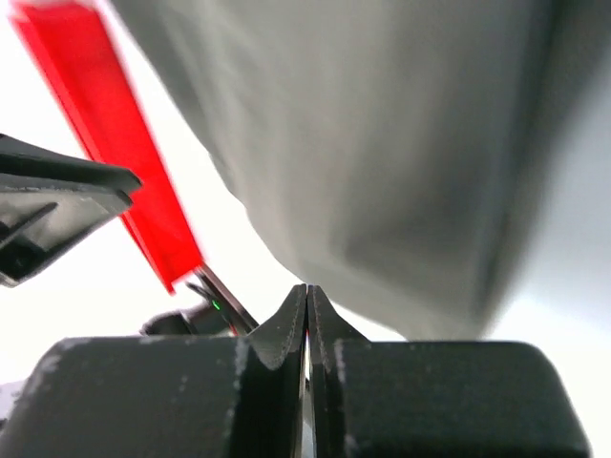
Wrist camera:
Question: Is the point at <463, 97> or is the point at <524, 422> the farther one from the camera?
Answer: The point at <463, 97>

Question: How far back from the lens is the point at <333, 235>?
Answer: 9.1 inches

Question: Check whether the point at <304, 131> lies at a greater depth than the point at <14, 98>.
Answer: No

